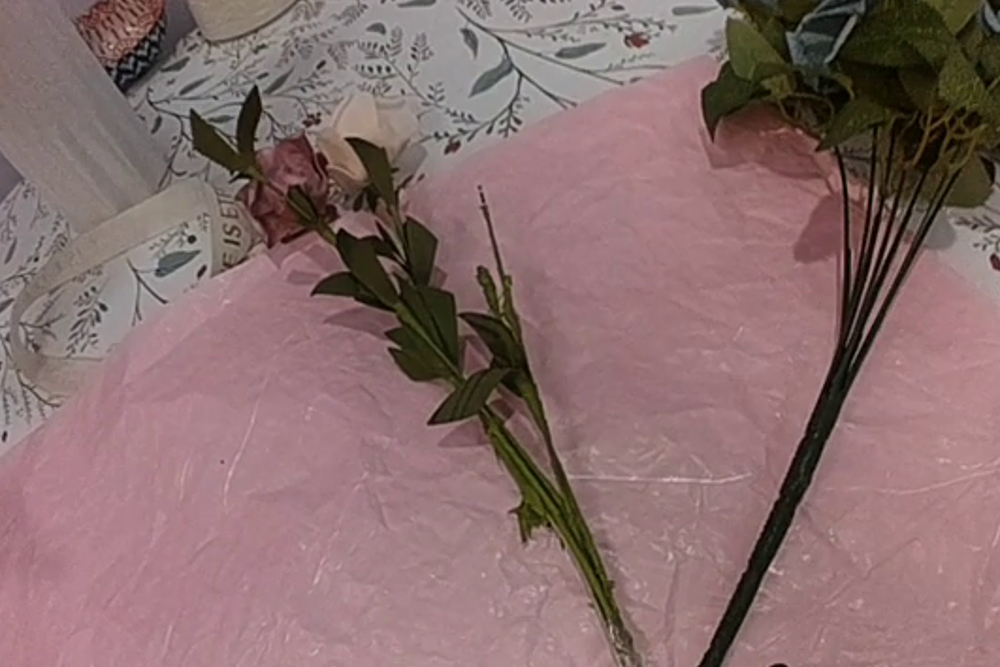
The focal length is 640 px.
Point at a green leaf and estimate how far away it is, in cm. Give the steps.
Position in the image: (464, 404)
Edge pixels: (444, 423), (500, 367)
Size in pixels = sqrt((500 - 444)^2 + (423 - 367)^2) = 79 px
Physical size: about 2.7 cm
Depth = focal length * physical size / size in pixels = 640 * 2.7 / 79 = 21.9 cm
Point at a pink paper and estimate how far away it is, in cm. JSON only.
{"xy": [238, 537], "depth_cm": 22.5}
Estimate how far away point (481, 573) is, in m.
0.21
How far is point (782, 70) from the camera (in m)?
0.28
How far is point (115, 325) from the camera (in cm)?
29.5
